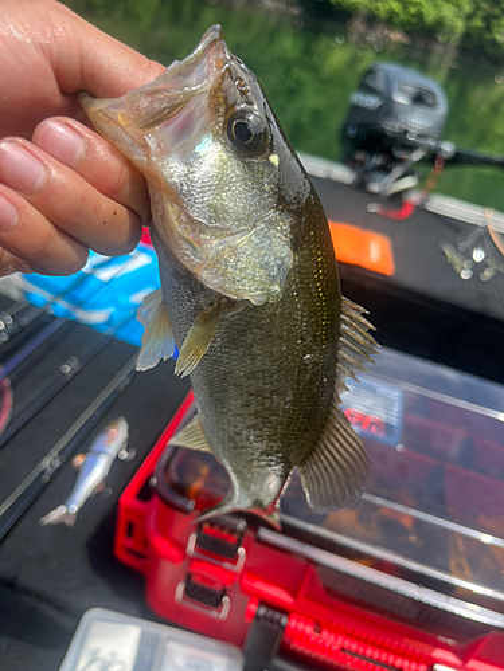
> I'd like the distance from the camera to pixel (299,208). No need to be exact.
19 in
> The outboard motor at (393,125) is how far from the camera? No need to be exact.
58 in
> From where the camera stands, is pixel (316,345) or the orange object at (363,248) closer?
pixel (316,345)
